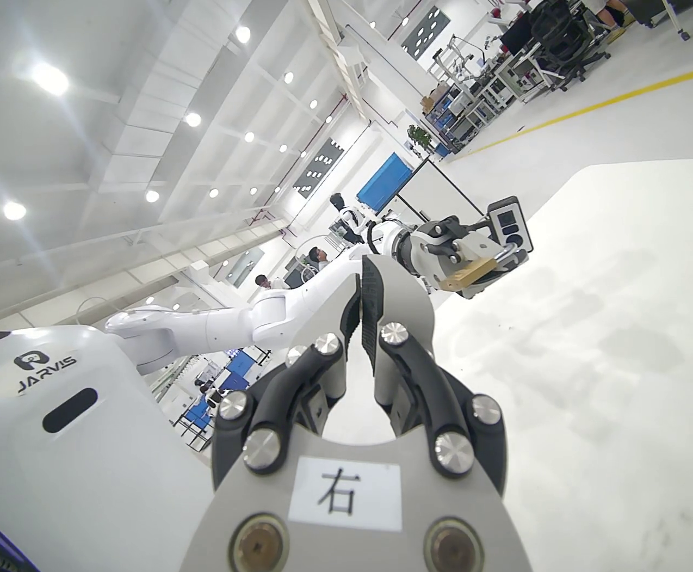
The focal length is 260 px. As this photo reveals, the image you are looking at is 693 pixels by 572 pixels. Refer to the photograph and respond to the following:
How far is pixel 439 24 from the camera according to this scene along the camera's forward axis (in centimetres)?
499.5

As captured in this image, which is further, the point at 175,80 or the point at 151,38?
the point at 175,80

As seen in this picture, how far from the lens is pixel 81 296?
12.168ft

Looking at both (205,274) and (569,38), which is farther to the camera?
(205,274)

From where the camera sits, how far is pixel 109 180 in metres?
3.051

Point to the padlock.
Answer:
(468,272)

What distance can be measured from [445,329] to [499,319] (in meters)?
0.136

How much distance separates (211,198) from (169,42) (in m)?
2.810

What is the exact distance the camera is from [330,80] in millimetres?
5308

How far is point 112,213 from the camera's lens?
3.458m

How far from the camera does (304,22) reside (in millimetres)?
3659

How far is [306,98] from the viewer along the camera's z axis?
5129 mm

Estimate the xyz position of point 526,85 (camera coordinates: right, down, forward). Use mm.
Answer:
(3207, -3549, 4093)

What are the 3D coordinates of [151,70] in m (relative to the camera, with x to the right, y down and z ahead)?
(-2.126, -2.329, 2.485)

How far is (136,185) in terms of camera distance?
3.424 metres

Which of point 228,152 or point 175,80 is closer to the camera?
point 175,80

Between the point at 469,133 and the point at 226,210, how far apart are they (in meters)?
5.784

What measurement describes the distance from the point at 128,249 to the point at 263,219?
3.128 m
